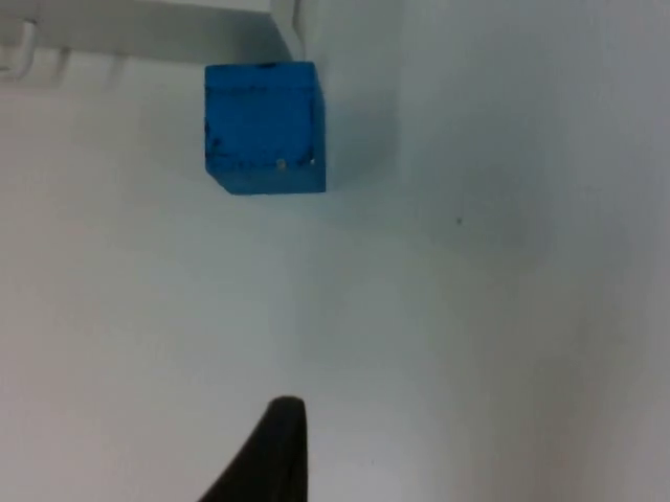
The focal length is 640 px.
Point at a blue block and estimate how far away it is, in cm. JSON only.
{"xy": [264, 109], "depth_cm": 28.6}
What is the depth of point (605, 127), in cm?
32.1
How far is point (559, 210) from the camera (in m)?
0.317
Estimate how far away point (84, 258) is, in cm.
33.5
